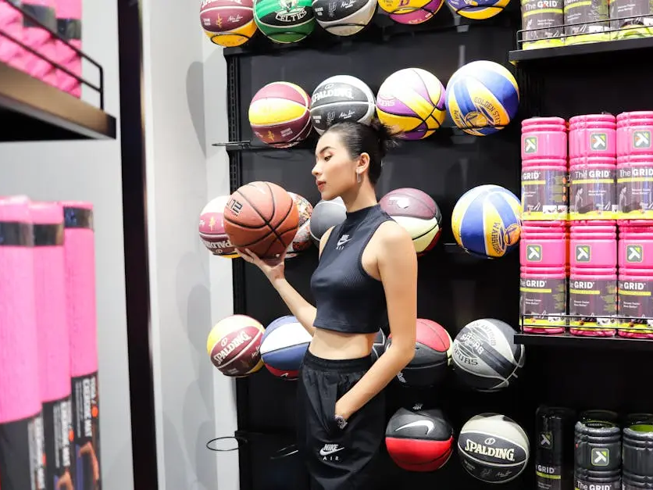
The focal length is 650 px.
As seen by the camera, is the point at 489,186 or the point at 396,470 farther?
the point at 396,470

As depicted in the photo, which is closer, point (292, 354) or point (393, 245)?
point (393, 245)

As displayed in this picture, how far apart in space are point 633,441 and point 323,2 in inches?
88.0

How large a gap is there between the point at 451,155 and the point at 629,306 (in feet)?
3.79

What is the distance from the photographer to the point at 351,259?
7.26ft

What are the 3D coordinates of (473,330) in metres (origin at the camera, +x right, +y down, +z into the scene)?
(0.63, 0.36, 2.78)

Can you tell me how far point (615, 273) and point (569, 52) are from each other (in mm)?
864

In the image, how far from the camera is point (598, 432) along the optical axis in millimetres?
2568

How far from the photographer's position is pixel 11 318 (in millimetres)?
578

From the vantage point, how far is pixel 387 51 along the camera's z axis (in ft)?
10.9

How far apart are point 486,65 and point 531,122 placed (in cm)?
37

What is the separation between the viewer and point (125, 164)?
2.63 ft

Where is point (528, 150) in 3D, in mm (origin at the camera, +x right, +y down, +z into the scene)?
(785, -367, 2542)

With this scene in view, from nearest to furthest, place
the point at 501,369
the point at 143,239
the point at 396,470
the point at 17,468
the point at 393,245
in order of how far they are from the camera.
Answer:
the point at 17,468
the point at 143,239
the point at 393,245
the point at 501,369
the point at 396,470

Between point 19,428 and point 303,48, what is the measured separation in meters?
3.11

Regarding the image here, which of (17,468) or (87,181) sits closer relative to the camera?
(17,468)

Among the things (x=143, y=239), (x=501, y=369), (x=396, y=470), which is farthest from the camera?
(x=396, y=470)

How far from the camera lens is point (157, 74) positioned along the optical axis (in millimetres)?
3146

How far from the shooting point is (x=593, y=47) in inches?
97.9

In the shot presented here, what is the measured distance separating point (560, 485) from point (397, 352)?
1.16m

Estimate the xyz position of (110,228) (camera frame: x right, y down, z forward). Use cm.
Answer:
(-96, -7, 293)

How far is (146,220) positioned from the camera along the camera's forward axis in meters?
0.82

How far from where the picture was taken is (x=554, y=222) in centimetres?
250
